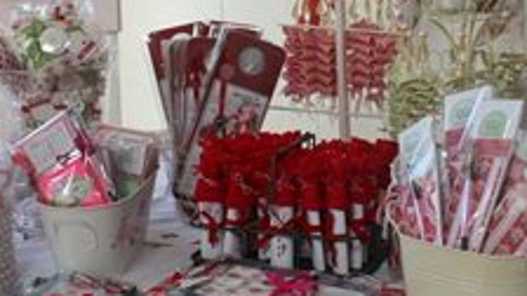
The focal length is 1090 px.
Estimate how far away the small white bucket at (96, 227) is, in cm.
142.9
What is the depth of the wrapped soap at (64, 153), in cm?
142.8
